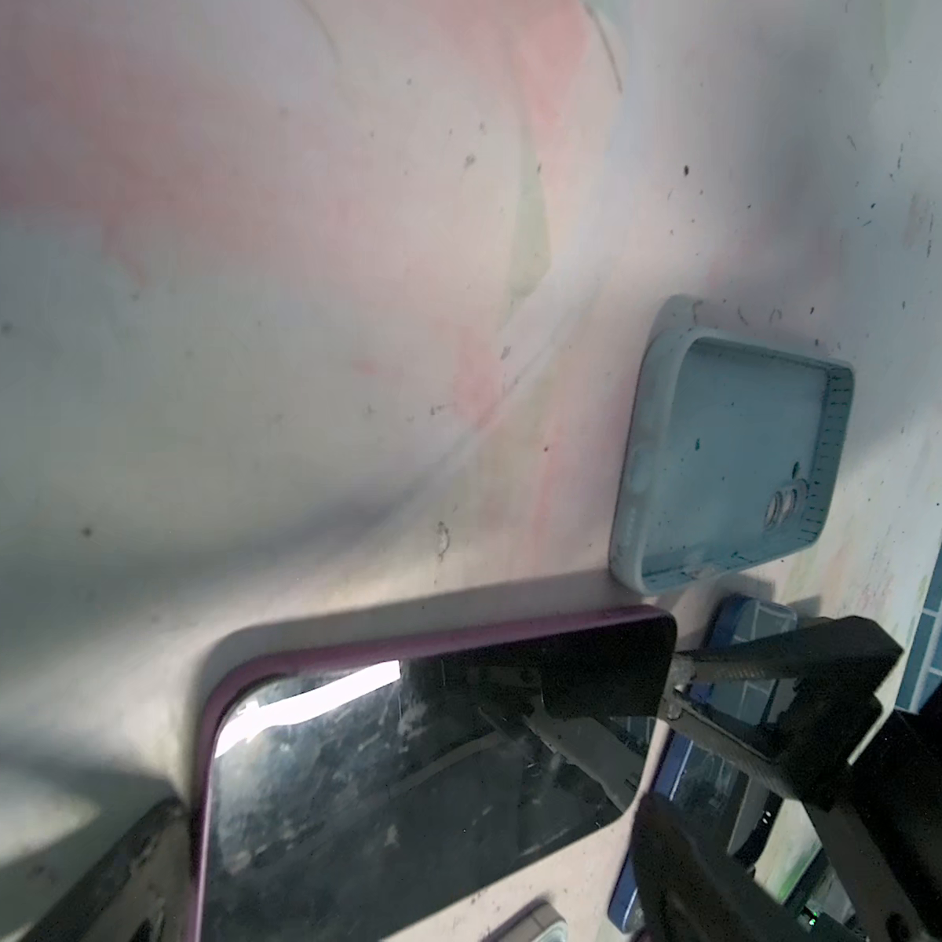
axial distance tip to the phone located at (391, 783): 2.1 cm.
